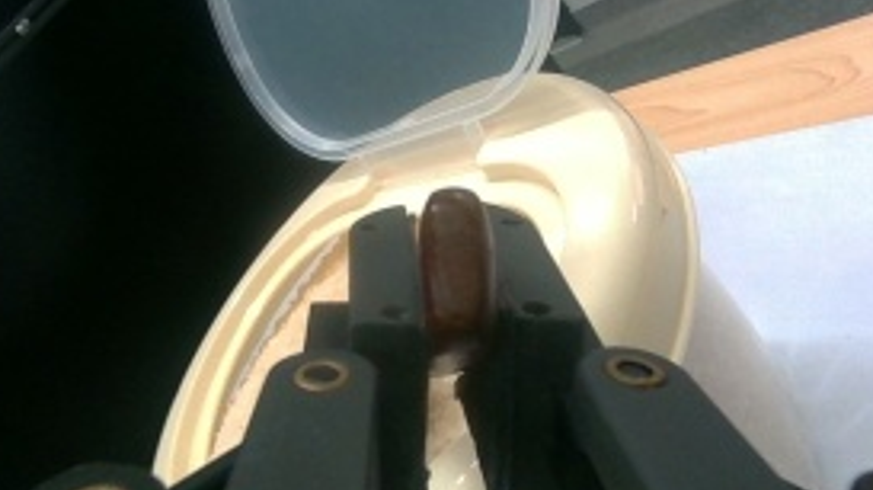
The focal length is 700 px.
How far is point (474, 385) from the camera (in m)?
0.090
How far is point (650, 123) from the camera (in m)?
0.462
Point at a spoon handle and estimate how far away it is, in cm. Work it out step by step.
Position in the image: (455, 273)
Edge pixels: (457, 190), (457, 369)
Span in the image = 369 - 190 = 179 px
Physical span ≈ 2.4 cm
Depth = focal length * physical span / span in the image = 700 * 2.4 / 179 = 9.4 cm
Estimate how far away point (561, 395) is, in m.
0.079
